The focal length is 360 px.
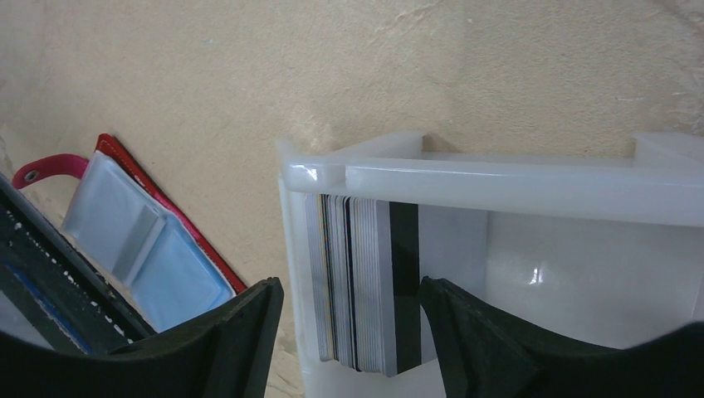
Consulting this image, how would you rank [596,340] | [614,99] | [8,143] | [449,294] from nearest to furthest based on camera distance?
[449,294], [614,99], [596,340], [8,143]

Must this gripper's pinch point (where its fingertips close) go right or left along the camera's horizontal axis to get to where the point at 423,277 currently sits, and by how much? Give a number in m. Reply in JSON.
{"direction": "right", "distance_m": 0.027}

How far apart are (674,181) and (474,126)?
8.7cm

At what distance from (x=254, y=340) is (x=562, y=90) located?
0.142m

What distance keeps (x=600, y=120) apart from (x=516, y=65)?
0.038 metres

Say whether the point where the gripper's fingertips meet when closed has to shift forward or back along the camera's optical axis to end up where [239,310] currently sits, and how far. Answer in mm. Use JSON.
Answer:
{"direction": "back", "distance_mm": 52}

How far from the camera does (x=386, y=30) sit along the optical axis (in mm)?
158

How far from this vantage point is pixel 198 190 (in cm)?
23.3

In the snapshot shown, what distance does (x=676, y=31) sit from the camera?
0.121 m

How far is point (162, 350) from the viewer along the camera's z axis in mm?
66

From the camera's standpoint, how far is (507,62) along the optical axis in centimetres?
14.3

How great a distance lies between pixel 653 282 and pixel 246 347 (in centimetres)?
15.6

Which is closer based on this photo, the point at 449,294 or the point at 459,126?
the point at 449,294

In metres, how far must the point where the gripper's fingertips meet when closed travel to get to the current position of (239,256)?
0.117

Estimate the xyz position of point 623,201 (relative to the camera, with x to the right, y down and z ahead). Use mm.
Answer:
(58, -1, 78)

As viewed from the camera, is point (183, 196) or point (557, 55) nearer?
point (557, 55)

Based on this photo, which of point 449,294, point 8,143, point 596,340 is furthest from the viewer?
point 8,143

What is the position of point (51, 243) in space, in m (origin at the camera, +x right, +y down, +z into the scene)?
(-0.292, 0.037, 0.339)

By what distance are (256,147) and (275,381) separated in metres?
0.169

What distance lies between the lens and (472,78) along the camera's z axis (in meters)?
0.150

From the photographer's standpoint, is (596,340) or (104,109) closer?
(596,340)

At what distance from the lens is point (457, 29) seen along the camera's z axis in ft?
0.482

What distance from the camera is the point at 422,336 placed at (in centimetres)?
14.2

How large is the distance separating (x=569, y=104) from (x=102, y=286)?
381 millimetres

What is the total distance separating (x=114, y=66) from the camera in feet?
0.759

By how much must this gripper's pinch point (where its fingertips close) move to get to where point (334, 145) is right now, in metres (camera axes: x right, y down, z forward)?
(-0.010, -0.056, 0.036)

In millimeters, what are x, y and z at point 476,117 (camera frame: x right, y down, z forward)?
(51, -37, 154)
